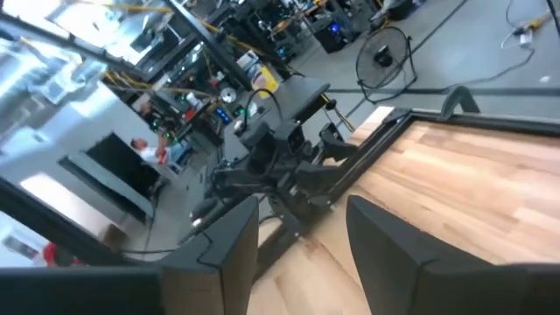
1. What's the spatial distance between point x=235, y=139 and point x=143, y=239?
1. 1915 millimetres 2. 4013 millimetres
2.
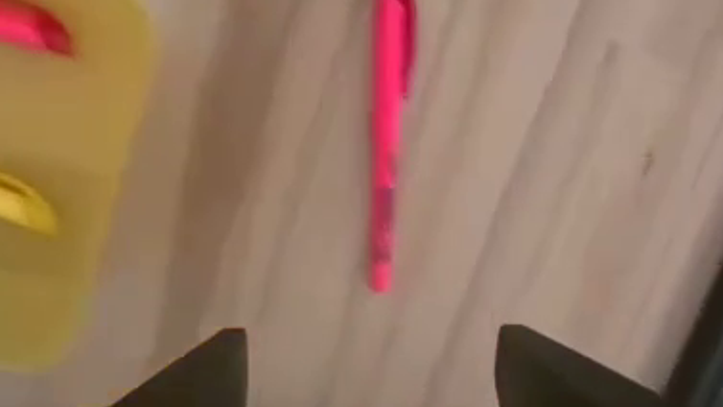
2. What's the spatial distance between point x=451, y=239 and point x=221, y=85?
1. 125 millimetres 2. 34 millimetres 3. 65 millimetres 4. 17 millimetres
1.
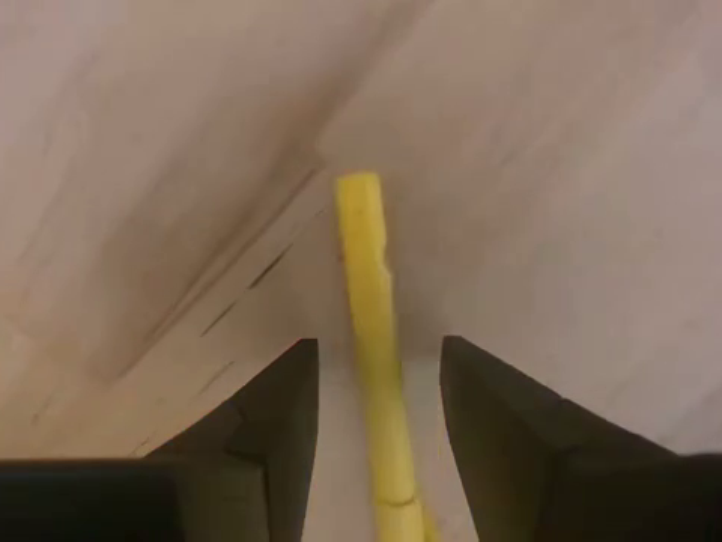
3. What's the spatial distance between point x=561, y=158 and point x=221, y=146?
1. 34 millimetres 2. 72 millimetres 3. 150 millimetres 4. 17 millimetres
2.
